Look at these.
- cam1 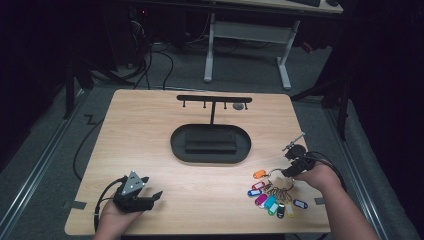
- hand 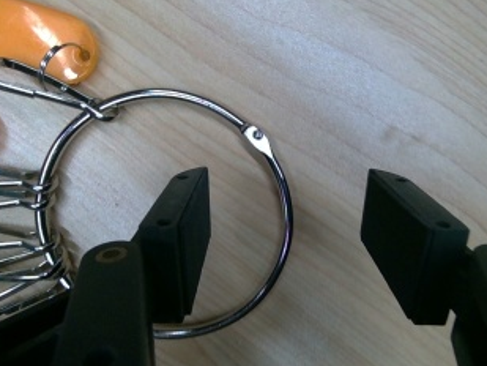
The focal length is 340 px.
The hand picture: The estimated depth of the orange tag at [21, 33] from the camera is 10.9 centimetres.
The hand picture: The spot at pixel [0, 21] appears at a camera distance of 10.9 centimetres.
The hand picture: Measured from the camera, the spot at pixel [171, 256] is 6.8 centimetres away.
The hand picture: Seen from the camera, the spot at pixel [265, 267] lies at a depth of 12.8 centimetres.
